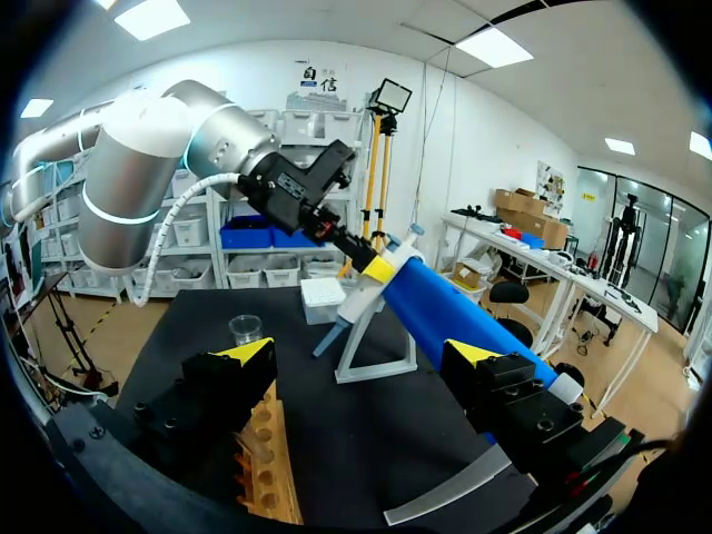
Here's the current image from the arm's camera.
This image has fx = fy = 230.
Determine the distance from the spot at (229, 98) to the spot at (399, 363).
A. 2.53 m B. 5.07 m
A. 2.53 m

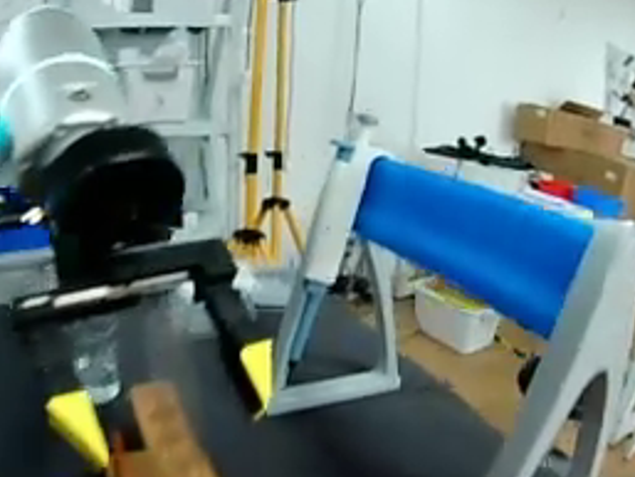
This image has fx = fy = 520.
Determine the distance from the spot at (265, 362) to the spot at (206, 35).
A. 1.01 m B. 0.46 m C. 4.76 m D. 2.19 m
D. 2.19 m

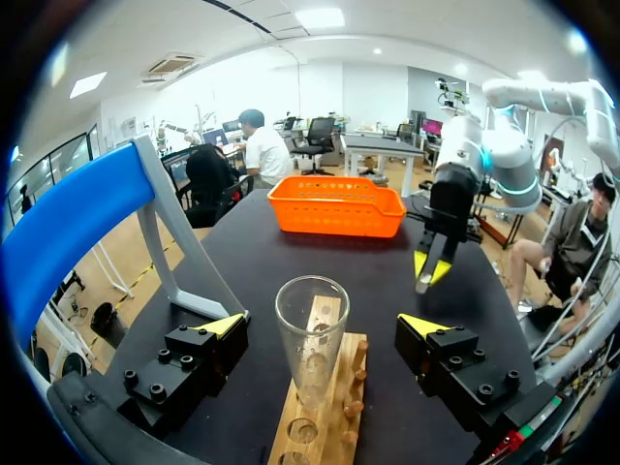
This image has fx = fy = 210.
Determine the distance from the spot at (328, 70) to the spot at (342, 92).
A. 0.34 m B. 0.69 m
B. 0.69 m

